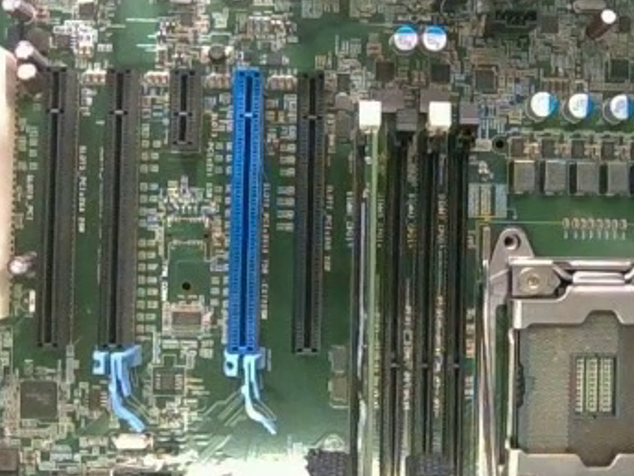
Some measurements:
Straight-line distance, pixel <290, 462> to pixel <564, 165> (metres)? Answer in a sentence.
Taking depth into account, pixel <290, 462> and pixel <564, 165> are 0.134 m apart.
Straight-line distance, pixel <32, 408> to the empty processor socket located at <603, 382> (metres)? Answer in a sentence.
Taking depth into account, pixel <32, 408> and the empty processor socket located at <603, 382> are 0.190 m apart.
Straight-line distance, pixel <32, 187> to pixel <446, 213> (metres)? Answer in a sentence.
Taking depth into account, pixel <32, 187> and pixel <446, 213> are 0.138 m apart.
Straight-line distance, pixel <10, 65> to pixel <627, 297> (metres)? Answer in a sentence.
Taking depth into account, pixel <10, 65> and pixel <627, 297> are 0.215 m apart.
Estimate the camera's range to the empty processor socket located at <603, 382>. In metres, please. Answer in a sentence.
The empty processor socket located at <603, 382> is at a depth of 0.241 m.
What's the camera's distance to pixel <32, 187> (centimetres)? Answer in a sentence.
The range from the camera to pixel <32, 187> is 24.3 cm.
